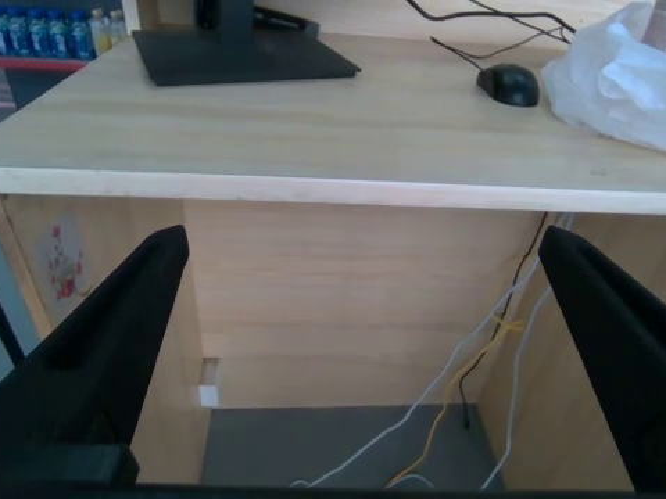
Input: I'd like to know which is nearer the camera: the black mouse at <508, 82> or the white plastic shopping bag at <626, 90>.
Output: the white plastic shopping bag
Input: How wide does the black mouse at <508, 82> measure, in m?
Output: 0.064m
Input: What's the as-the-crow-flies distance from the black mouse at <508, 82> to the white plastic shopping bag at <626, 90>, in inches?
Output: 5.6in
